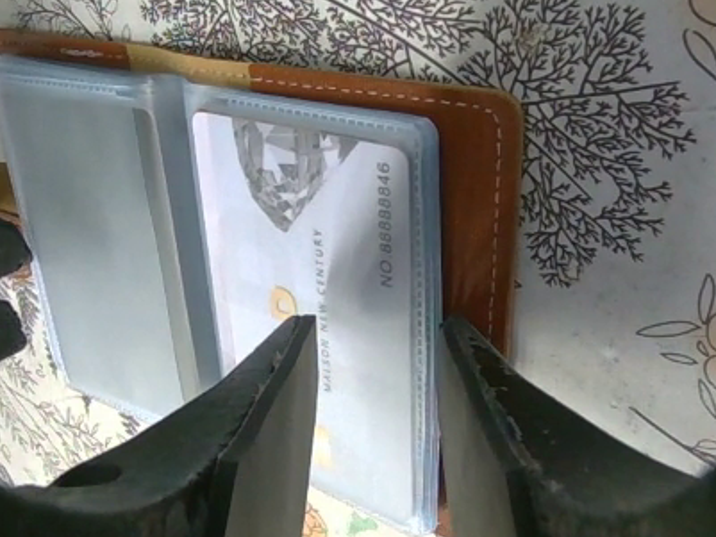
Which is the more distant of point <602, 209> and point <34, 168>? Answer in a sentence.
Of point <602, 209> and point <34, 168>, the one sitting further away is point <34, 168>.

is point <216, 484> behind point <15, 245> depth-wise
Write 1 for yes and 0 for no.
0

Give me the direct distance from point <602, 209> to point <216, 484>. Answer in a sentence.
The distance of point <602, 209> from point <216, 484> is about 3.2 in.

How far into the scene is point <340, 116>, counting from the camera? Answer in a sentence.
Seen from the camera, point <340, 116> lies at a depth of 5.5 in.

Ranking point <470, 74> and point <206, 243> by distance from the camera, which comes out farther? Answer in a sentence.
As for point <470, 74> and point <206, 243>, the farther away is point <206, 243>.

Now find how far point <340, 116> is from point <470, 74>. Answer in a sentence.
The vector from point <470, 74> to point <340, 116> has a length of 1.0 in.

